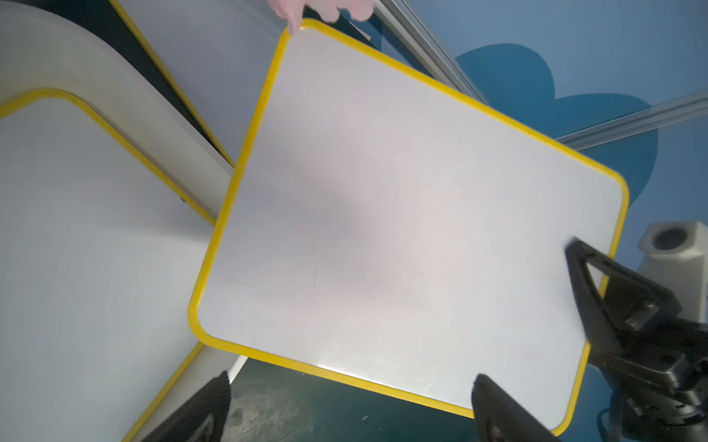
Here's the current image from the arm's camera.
How far is the storage box @ (133, 114) from the fingertips, broken down into sideways, up-down and forward-back? Use centimetres. Roughly is fine. Leave out the unit. Positive means right and up and forward. -> (-17, 8, 15)
